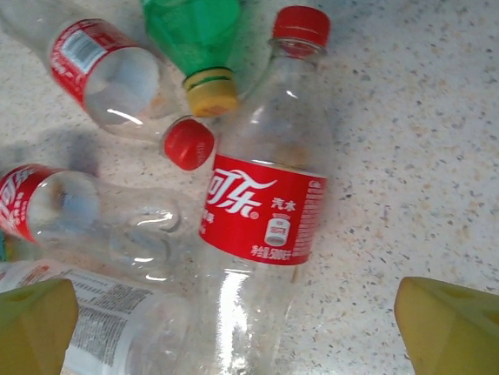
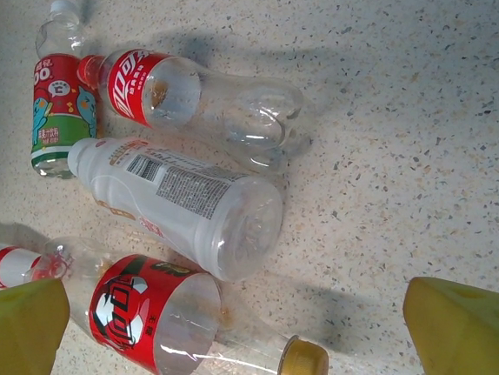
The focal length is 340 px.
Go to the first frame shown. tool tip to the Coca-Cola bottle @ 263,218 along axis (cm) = 6.5
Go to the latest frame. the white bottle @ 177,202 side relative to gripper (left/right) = left
